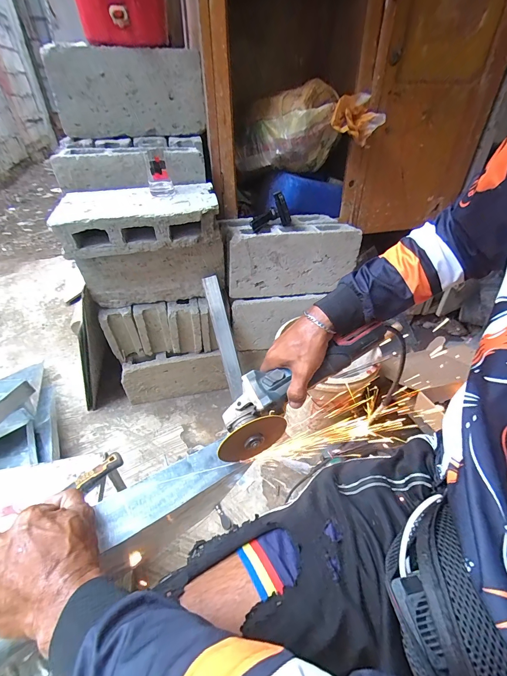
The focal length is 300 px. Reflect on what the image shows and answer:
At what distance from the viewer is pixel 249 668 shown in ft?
0.545

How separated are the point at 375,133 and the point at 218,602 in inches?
47.01

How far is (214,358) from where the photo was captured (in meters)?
1.049

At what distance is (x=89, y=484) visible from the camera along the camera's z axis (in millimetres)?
584

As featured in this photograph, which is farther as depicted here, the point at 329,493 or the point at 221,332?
the point at 221,332

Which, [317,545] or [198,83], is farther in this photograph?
[198,83]

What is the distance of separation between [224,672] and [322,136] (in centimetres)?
113.4

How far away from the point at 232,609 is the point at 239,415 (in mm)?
200

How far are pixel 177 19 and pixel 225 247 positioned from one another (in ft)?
3.618

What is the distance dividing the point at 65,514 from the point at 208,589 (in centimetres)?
15.6

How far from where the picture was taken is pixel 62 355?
51.78 inches

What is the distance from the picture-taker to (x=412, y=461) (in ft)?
1.216

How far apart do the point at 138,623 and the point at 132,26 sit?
1.107 metres

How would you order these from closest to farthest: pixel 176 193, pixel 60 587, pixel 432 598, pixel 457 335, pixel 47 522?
pixel 432 598, pixel 60 587, pixel 47 522, pixel 176 193, pixel 457 335

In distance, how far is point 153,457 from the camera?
3.162 ft

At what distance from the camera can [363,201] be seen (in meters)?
1.082

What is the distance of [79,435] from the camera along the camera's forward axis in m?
1.018

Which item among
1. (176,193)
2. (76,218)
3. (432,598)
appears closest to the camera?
(432,598)

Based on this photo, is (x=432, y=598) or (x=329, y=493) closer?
(x=432, y=598)

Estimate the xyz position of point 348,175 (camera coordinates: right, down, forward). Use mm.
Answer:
(317, -543, 1014)

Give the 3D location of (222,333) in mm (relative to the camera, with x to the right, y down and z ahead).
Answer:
(-98, -14, 954)

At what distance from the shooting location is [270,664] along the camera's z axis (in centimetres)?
16.9

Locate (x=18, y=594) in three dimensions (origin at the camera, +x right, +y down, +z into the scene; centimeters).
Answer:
(-19.3, 21.0, 24.9)
